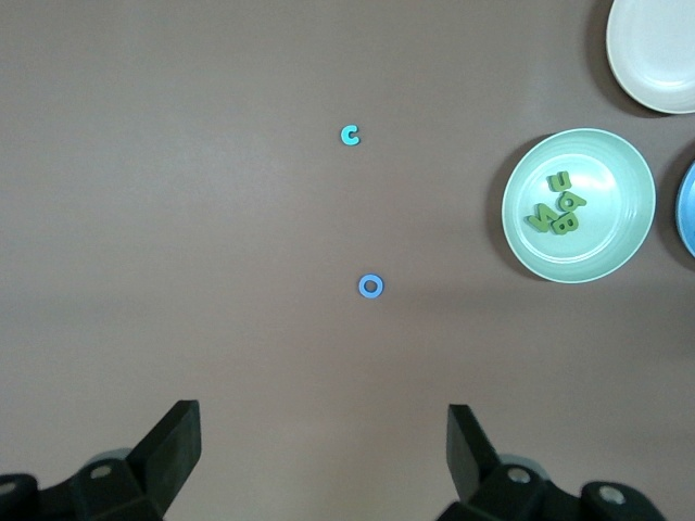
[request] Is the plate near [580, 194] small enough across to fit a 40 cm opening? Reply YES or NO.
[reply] YES
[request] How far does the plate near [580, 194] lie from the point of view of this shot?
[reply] 55.5 cm
